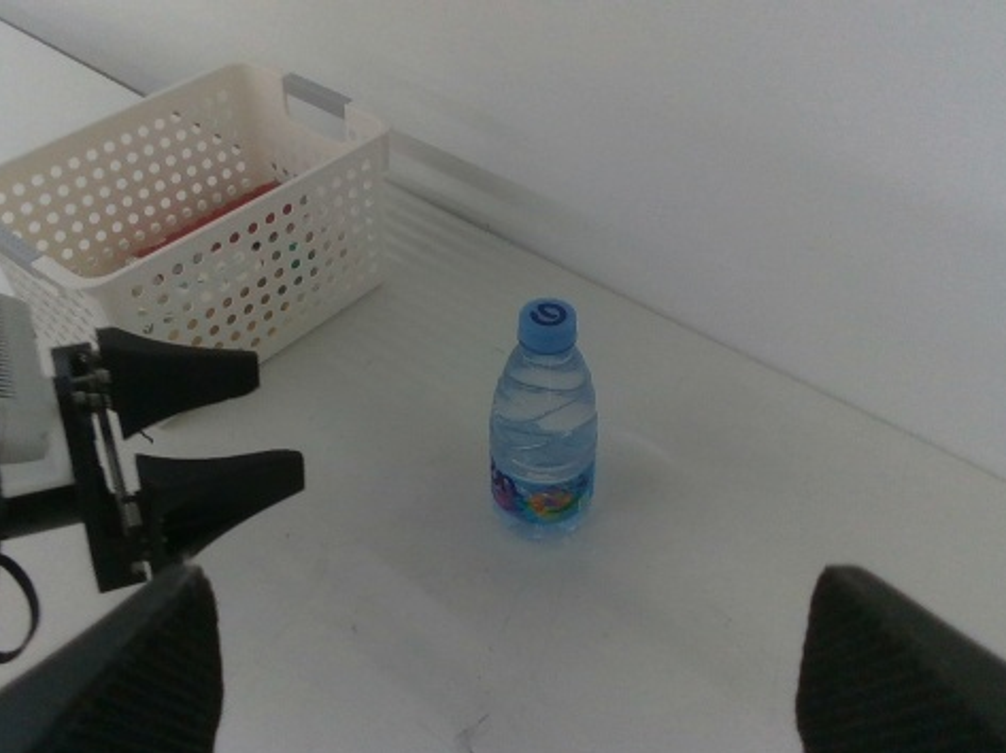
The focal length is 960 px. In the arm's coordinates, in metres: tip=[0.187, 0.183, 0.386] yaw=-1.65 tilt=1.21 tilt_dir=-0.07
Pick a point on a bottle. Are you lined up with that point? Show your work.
Bottle: pixel (541, 426)
Where the gripper would land if lowered straight down: below the picture
Gap right in the picture ~ 0.033 m
Gap up in the picture ~ 0.313 m
Picture right, in the arm's axes = (cos(yaw), sin(yaw)) = (cos(-1.65), sin(-1.65)) = (-0.079, -0.997)
Picture up, in the arm's axes = (-sin(yaw), cos(yaw)) = (0.997, -0.079)
Move = gap right * picture right + gap up * picture up = 0.033 * (-0.079, -0.997) + 0.313 * (0.997, -0.079) = (0.309, -0.058) m
Goal = tip + move = (0.187, 0.183) + (0.309, -0.058) = (0.496, 0.125) m
Length of the move = sqrt(0.309**2 + (-0.058)**2) = 0.314 m
Lined up (within 0.02 m)? 0.314 >= 0.02, so no
